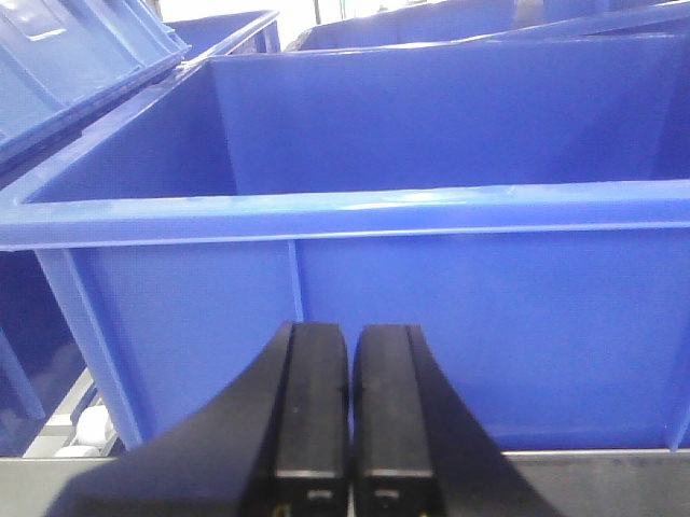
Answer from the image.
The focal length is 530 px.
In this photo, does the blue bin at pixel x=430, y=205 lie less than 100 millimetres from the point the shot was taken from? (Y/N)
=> N.
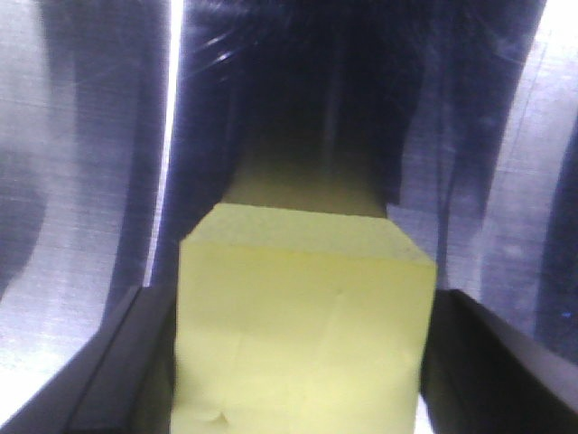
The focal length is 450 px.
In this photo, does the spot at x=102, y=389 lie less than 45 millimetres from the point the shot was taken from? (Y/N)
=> N.
